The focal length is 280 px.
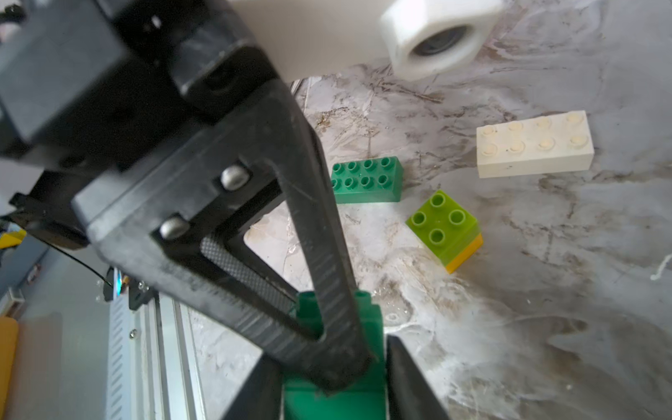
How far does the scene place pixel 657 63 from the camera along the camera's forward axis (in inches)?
7.35

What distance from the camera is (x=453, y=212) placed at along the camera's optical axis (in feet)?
0.56

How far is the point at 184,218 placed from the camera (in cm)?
7.2

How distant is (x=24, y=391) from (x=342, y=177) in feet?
1.76

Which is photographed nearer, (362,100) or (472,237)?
(472,237)

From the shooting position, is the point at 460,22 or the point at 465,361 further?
the point at 465,361

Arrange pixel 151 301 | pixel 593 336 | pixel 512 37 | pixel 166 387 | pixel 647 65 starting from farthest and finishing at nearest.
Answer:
pixel 151 301, pixel 166 387, pixel 512 37, pixel 647 65, pixel 593 336

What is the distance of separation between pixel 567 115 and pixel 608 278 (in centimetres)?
9.6

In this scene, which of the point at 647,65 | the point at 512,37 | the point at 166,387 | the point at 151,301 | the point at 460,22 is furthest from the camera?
the point at 151,301

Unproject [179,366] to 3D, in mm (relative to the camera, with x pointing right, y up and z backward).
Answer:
(-156, -143, -289)

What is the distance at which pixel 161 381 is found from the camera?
0.29 m

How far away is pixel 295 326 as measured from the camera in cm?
8.2

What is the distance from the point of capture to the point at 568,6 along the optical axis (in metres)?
0.23

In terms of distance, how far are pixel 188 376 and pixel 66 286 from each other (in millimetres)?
367

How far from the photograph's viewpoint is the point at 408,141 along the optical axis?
261mm

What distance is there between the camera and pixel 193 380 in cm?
27.3

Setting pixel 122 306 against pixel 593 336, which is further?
pixel 122 306

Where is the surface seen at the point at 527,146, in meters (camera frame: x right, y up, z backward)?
(0.129, 0.040, -0.189)

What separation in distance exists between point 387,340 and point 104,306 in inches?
18.05

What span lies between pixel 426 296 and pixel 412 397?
138mm

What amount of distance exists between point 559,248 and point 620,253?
0.03 m

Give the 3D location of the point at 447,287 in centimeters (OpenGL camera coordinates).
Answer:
(7.6, -4.9, -19.7)

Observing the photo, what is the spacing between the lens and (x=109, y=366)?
1.114 ft
